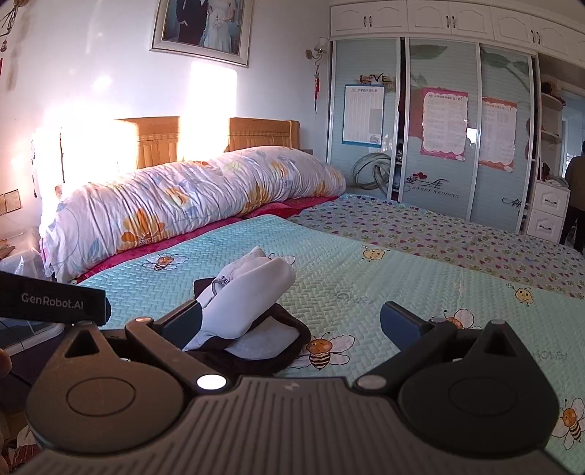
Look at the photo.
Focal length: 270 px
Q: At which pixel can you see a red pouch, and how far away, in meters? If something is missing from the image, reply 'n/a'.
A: n/a
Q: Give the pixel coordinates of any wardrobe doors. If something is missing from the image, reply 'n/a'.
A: (438, 128)
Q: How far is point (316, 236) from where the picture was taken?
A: ~1.04 meters
